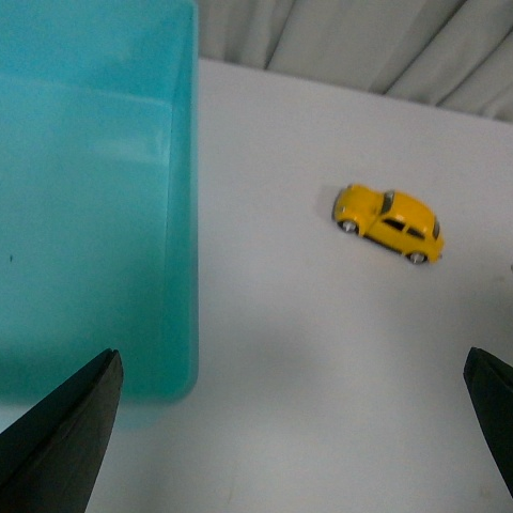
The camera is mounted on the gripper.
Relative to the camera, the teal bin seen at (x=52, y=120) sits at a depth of 36.1 centimetres.
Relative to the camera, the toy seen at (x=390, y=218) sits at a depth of 36.9 centimetres.
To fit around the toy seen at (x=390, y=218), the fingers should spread 4.7 centimetres.
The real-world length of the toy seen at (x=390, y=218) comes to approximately 10.0 centimetres.
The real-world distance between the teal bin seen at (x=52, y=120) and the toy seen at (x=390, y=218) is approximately 30.2 centimetres.
